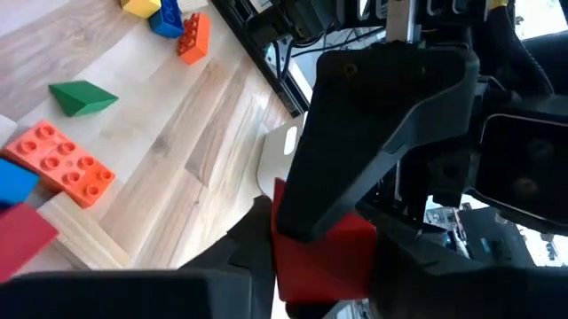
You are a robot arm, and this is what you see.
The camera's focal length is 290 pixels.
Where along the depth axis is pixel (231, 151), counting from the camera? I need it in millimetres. 408 millimetres
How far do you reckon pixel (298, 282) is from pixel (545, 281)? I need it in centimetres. 6.1 centimetres
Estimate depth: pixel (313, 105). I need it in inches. 4.3 inches
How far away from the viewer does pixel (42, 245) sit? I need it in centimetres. 17.4 centimetres
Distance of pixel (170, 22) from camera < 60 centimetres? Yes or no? Yes
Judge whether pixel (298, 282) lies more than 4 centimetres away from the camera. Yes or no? Yes
